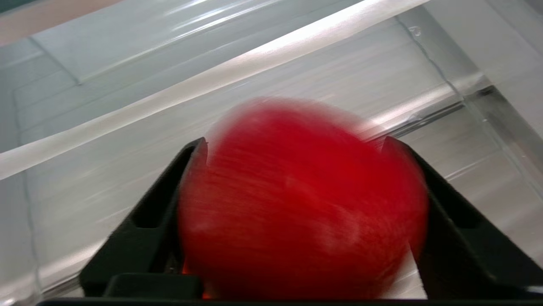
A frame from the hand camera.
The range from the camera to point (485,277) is 6cm.
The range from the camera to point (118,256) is 7cm.
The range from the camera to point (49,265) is 25cm.
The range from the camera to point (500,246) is 7cm.
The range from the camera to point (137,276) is 6cm.
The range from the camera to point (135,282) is 6cm.
